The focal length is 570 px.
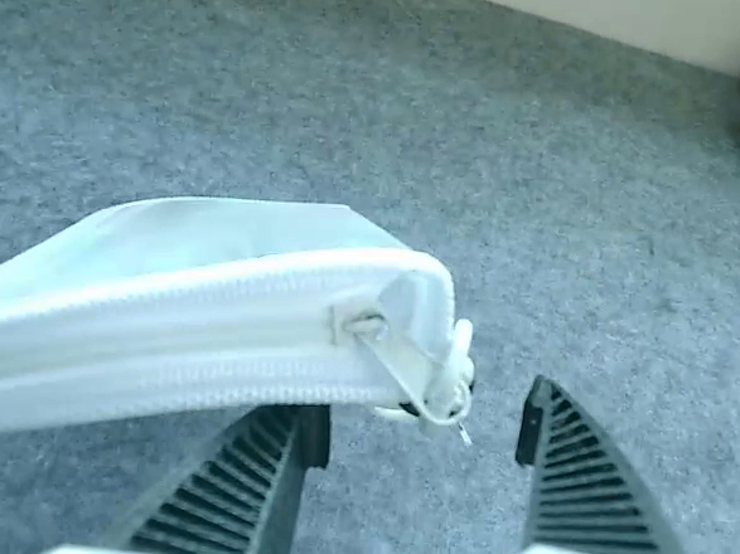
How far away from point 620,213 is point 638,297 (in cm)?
6.4

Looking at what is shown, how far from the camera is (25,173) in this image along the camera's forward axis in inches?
11.61

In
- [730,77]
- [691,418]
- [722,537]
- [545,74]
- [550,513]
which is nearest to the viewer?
[550,513]

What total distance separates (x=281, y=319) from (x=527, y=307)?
24.0 centimetres

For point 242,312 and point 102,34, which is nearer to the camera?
point 242,312

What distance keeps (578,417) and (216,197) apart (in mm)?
245

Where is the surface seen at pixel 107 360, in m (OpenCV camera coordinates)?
(-0.046, 0.015, 0.100)

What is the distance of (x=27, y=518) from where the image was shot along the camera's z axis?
21.7 cm

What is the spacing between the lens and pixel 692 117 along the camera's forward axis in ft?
1.457

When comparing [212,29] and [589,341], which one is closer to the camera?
[589,341]

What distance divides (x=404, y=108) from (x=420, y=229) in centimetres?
9.9

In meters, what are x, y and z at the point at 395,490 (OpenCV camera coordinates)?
(0.011, 0.094, 0.249)

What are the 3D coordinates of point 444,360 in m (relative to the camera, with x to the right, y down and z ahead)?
(0.014, 0.016, 0.105)

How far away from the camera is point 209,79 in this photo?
0.357 m

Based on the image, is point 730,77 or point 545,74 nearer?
point 545,74

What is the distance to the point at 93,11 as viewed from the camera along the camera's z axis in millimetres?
368

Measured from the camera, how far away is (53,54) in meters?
0.342

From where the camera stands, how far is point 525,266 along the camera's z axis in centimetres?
33.1

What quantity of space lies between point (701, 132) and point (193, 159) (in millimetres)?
373

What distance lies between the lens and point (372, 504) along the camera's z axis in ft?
0.802

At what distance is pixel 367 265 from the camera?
97mm

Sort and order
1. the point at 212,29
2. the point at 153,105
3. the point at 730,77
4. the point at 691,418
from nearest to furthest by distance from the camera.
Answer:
the point at 691,418, the point at 153,105, the point at 212,29, the point at 730,77
